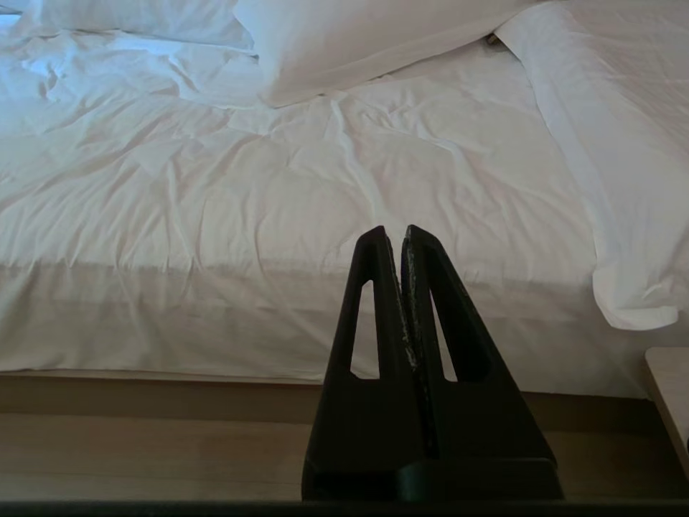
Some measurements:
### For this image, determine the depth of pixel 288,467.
97.1 cm.

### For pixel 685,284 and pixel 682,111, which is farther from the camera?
Pixel 682,111.

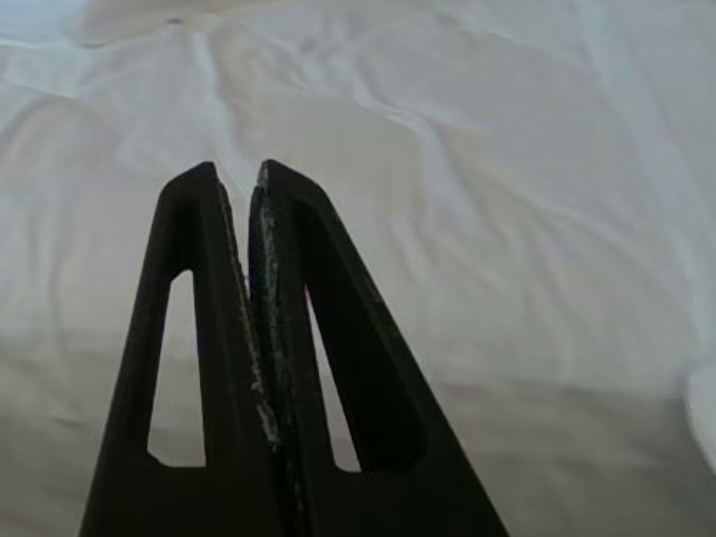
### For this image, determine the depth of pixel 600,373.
67.0 cm.

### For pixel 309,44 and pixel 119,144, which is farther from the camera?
Pixel 309,44.

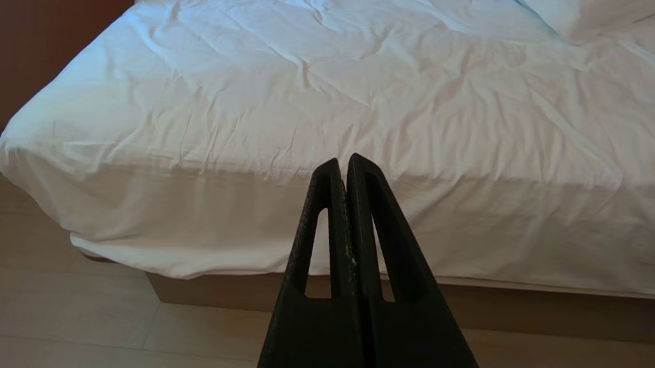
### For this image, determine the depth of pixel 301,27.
98.1 cm.

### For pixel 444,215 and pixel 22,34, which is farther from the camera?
Pixel 22,34.

